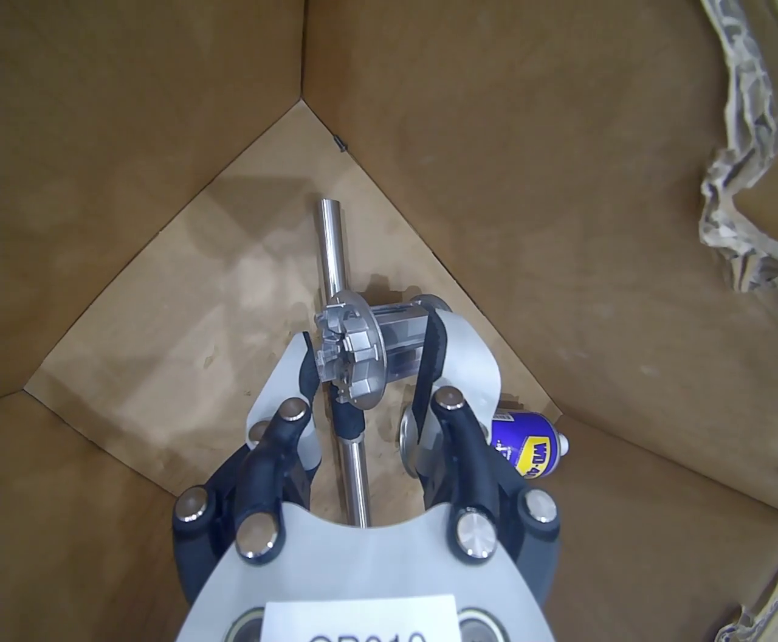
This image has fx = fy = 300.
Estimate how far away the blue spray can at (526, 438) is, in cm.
18.3
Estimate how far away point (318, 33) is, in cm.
10.7
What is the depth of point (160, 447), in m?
0.164
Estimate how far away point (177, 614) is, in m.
0.126
